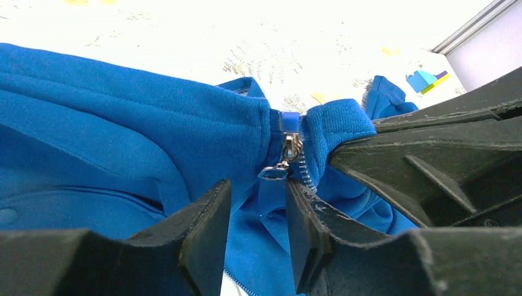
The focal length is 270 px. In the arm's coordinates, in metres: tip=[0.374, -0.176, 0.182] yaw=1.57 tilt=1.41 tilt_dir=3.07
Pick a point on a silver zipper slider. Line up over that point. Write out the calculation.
Silver zipper slider: at (290, 148)
Where the gripper would land: (258, 184)
Gap right in the image ≈ 0.004 m
Gap up in the image ≈ 0.006 m
Image right, in the arm's axes = (cos(yaw), sin(yaw)) = (cos(1.57), sin(1.57)) = (0.001, 1.000)
Image up, in the arm's axes = (-sin(yaw), cos(yaw)) = (-1.000, 0.001)
Move = gap right * image right + gap up * image up = 0.004 * (0.001, 1.000) + 0.006 * (-1.000, 0.001) = (-0.006, 0.004) m
Target = tip + move = (0.374, -0.176) + (-0.006, 0.004) = (0.368, -0.172) m
Distance to move = sqrt((-0.006)^2 + 0.004^2) = 0.007 m
Already lined up (within 0.02 m)? 0.007 < 0.02, so yes
